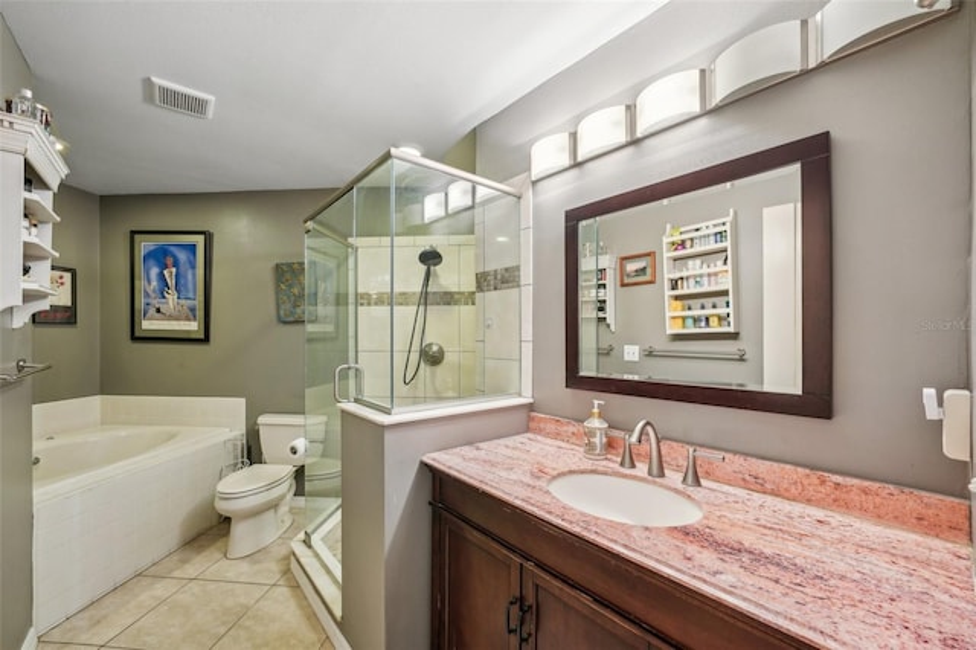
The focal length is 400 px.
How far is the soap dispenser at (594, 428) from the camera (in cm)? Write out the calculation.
Edges: (595, 399), (595, 458)
Physical size ≈ 20.7 cm
Apparent size = 458 − 399 = 59 px
Distance = focal length × physical size / apparent size = 400 × 20.7 / 59 = 140.3 cm
